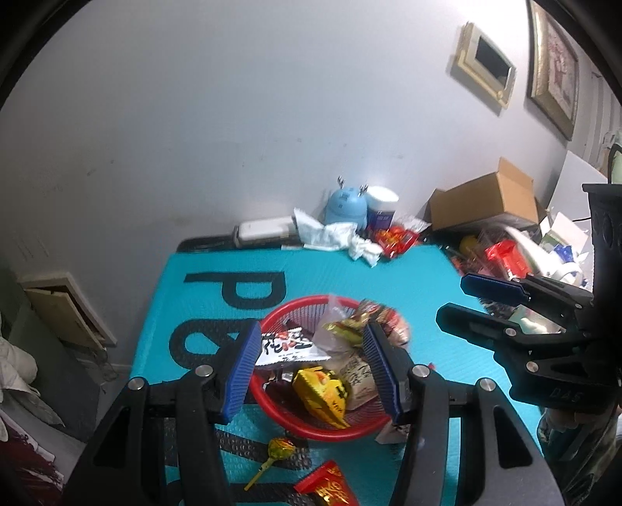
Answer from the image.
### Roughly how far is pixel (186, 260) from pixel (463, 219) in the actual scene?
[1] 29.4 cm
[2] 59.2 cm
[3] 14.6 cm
2

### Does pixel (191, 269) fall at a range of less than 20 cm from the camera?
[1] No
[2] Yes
1

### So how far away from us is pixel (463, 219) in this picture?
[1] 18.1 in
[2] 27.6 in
1

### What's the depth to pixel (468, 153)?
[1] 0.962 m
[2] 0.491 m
2

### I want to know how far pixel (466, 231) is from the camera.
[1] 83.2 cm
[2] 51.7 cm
2

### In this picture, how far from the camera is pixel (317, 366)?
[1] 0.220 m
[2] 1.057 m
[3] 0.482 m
1

